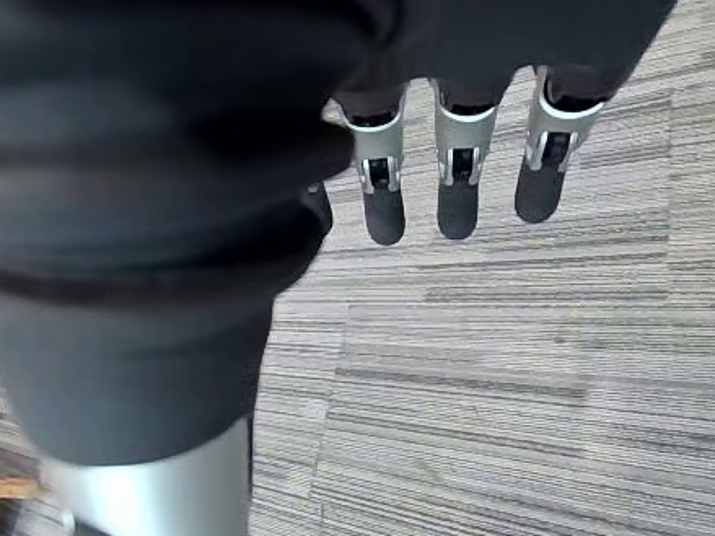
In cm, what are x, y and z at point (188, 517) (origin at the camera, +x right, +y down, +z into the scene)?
(-2.4, 3.6, 7.3)

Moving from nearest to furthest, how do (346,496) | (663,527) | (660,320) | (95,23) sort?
(95,23), (663,527), (660,320), (346,496)

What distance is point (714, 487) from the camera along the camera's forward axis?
18.02 inches

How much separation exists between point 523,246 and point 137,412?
2.113 ft

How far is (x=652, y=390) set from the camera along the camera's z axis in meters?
0.516

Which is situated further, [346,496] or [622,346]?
[346,496]

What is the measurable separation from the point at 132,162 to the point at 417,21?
40mm

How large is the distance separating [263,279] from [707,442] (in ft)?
1.851

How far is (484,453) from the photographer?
0.581 meters

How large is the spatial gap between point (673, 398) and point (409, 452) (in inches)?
11.90

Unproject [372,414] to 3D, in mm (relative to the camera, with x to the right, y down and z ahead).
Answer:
(20, 200, 684)

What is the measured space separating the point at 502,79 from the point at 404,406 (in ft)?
1.921

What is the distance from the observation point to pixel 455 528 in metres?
0.565

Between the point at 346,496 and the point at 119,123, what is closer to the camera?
the point at 119,123

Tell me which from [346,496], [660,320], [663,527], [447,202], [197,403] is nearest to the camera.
[197,403]

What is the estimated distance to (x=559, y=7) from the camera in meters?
0.074

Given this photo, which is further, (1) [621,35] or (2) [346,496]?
(2) [346,496]

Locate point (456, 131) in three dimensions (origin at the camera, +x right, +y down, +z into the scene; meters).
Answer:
(0.029, -0.040, 0.154)

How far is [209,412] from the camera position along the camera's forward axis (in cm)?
6.8

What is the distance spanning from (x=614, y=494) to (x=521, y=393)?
0.138 m

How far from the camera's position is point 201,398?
66 mm

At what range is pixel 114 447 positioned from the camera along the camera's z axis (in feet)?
0.214

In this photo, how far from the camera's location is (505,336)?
62.4 centimetres
